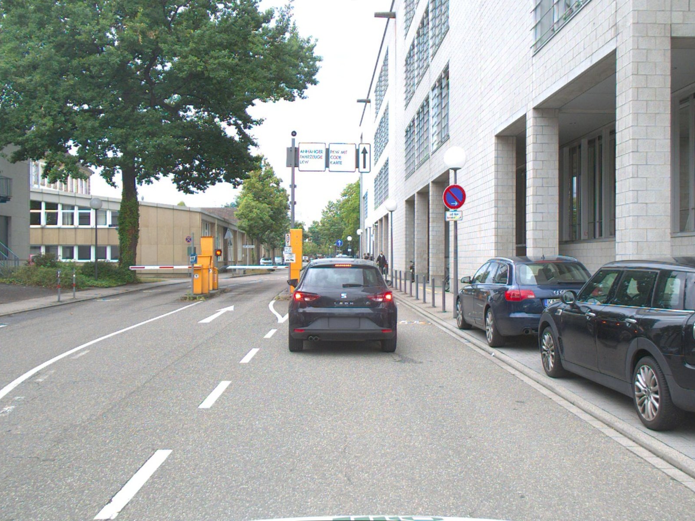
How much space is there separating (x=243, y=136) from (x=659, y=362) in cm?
3214

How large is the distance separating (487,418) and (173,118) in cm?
3467

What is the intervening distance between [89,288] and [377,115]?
4241 cm

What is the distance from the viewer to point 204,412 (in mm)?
6938

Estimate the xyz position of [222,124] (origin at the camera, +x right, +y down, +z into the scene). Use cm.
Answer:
(-765, -788, 4272)

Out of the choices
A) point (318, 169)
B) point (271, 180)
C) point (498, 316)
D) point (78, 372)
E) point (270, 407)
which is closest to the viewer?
point (270, 407)

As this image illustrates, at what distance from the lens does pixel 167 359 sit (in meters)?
10.3

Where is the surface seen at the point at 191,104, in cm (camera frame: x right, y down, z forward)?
(-833, -798, 3758)

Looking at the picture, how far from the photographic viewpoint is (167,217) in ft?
176

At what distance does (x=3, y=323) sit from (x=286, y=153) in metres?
12.6

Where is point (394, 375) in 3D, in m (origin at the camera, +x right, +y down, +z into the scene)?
(0.62, 1.43, 9.17)

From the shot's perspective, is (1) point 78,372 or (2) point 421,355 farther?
(2) point 421,355

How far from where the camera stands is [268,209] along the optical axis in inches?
2664

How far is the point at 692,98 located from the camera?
15372 mm

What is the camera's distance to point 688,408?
19.4 feet

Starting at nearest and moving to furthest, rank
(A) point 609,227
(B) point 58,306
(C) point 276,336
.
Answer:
1. (C) point 276,336
2. (A) point 609,227
3. (B) point 58,306

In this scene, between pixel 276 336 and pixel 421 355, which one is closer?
pixel 421 355

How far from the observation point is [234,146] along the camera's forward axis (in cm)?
3743

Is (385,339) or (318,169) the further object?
(318,169)

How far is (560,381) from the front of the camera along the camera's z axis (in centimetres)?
858

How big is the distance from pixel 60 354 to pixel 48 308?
36.8 feet

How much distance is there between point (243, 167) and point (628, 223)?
27.7 m

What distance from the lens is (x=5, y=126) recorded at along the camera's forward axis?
101 ft
